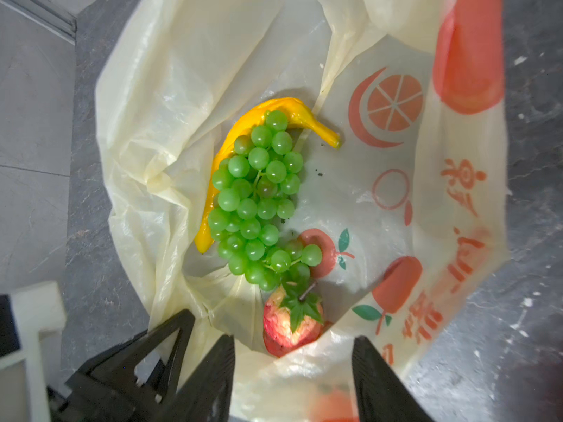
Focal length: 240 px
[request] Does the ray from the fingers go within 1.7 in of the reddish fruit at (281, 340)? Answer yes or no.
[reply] No.
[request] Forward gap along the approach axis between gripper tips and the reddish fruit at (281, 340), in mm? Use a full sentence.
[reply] The remaining forward travel before the fingers are even with the reddish fruit at (281, 340) is 64 mm.
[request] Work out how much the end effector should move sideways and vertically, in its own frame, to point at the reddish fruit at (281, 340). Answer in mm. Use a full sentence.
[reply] To center the reddish fruit at (281, 340) on the tool axis, the gripper moves 8 mm to the left and 85 mm down.
